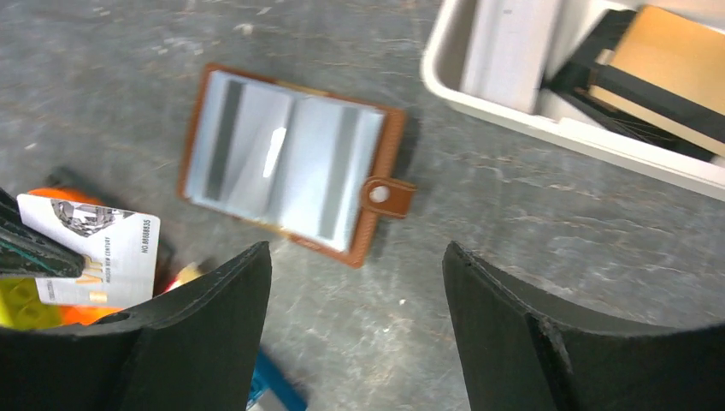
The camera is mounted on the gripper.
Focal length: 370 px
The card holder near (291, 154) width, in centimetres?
Around 10.0 centimetres
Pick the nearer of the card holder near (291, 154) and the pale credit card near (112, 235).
The pale credit card
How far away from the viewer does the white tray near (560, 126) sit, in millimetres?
Around 169 millimetres
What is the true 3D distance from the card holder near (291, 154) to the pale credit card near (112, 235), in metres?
Around 0.114 metres
